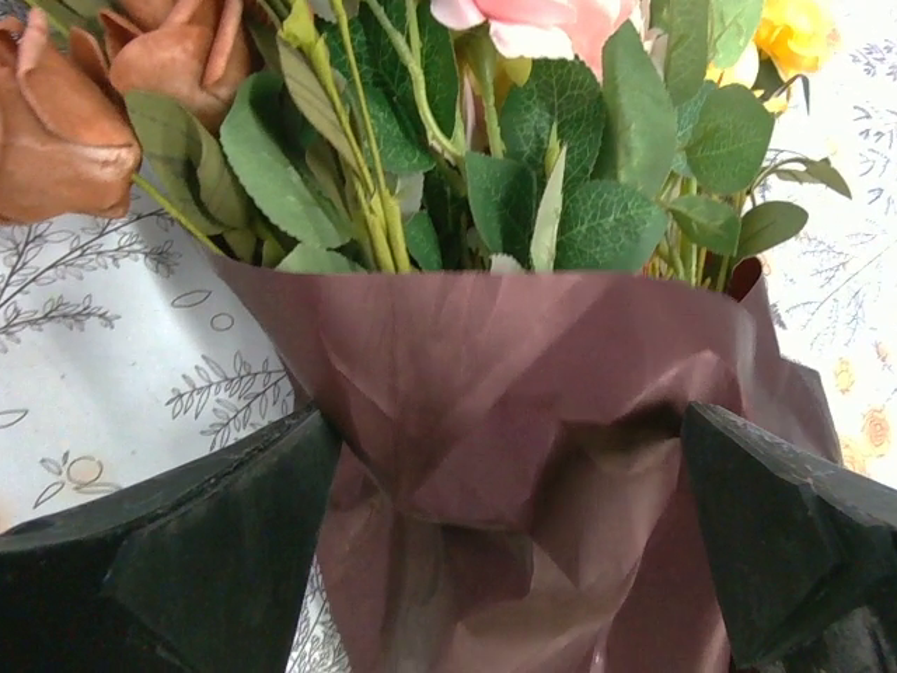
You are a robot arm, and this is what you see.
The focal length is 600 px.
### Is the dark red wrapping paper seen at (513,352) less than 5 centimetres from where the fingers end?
Yes

